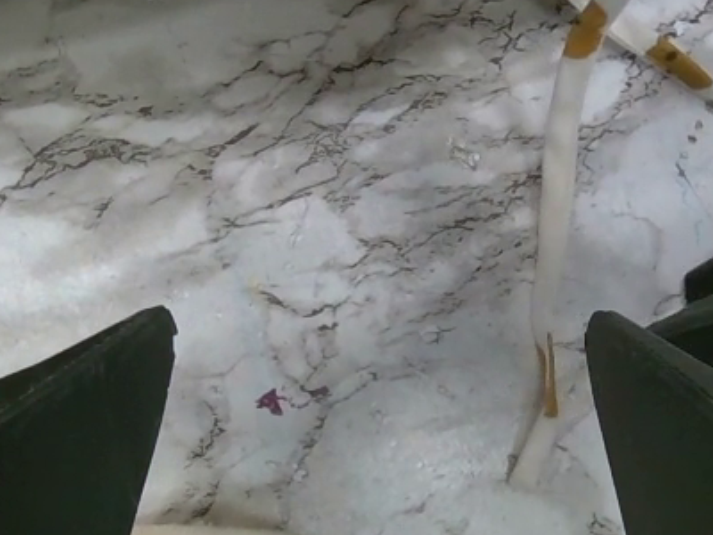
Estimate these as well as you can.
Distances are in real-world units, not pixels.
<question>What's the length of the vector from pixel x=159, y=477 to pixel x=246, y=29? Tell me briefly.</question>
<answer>Going straight from pixel x=159, y=477 to pixel x=246, y=29 covers 15.7 cm.</answer>
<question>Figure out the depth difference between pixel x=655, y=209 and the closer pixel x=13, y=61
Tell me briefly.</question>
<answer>The range offset of pixel x=655, y=209 beyond pixel x=13, y=61 is 4.9 cm.</answer>
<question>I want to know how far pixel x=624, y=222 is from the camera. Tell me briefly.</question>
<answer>The camera sees pixel x=624, y=222 at a depth of 28.0 cm.</answer>
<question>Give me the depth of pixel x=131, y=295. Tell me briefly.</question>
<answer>Pixel x=131, y=295 sits 23.6 cm from the camera.</answer>
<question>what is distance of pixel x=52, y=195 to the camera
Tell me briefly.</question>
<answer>Measured from the camera, pixel x=52, y=195 is 23.4 cm away.</answer>
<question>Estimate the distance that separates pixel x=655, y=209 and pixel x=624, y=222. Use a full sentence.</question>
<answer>In the real scene, pixel x=655, y=209 and pixel x=624, y=222 are separated by 1.6 cm, point to point.</answer>
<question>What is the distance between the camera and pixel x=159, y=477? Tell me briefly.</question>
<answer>The camera sees pixel x=159, y=477 at a depth of 23.3 cm.</answer>
